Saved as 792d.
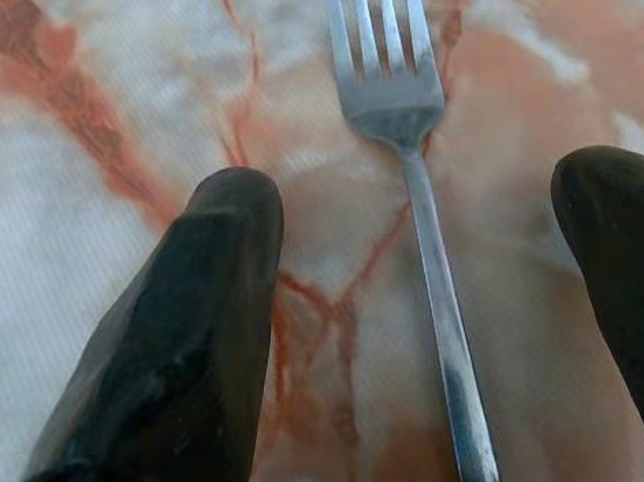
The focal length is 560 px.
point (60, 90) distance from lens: 5.5 inches
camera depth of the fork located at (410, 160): 4.7 inches
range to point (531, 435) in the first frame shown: 3.7 inches
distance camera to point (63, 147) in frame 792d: 5.2 inches
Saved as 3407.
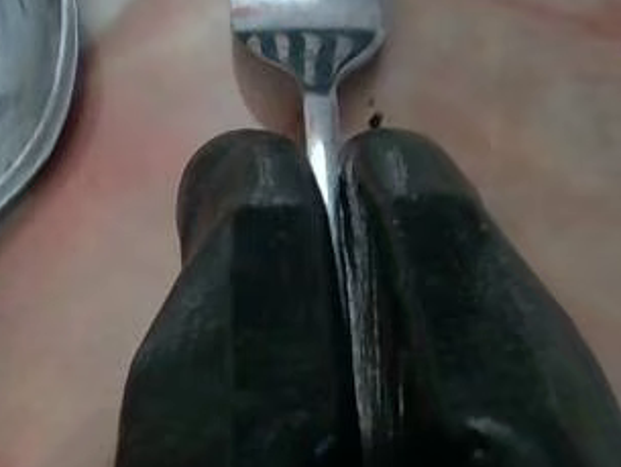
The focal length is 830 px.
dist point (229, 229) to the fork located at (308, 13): 2.1 inches
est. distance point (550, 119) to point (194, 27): 2.1 inches
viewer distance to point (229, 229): 3.0 inches
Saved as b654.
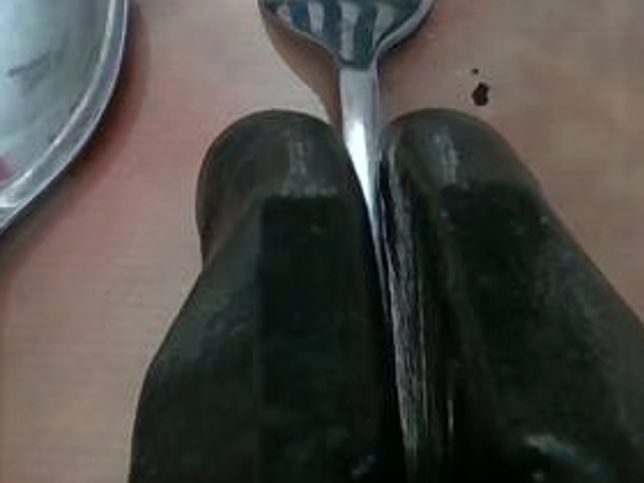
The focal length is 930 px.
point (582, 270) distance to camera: 2.8 inches
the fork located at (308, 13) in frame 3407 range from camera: 4.6 inches
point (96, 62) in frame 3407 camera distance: 4.5 inches
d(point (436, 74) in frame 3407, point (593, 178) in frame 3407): 1.0 inches
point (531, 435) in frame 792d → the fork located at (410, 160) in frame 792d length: 2.3 inches
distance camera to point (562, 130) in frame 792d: 4.9 inches
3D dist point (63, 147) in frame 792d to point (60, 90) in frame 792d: 0.7 inches
